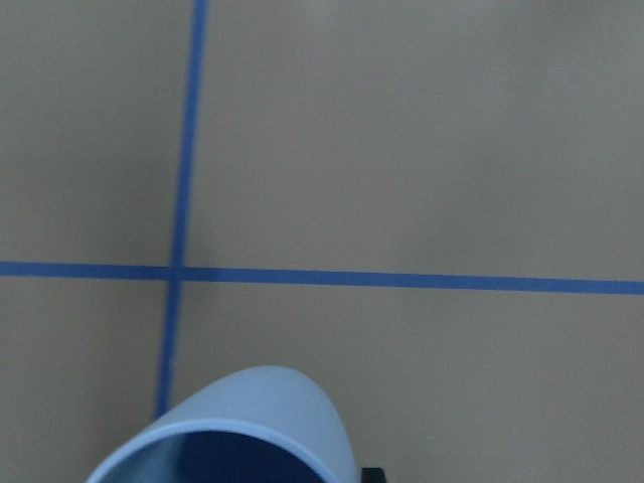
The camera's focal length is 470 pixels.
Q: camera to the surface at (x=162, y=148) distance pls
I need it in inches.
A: 13.1 in
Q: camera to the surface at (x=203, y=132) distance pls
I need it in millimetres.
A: 336 mm
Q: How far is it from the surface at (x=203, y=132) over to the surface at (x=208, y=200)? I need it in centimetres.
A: 4.9 cm
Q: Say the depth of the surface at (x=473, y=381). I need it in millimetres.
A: 342 mm
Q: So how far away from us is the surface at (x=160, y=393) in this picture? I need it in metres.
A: 0.327 m
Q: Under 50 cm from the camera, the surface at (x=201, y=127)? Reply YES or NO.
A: YES
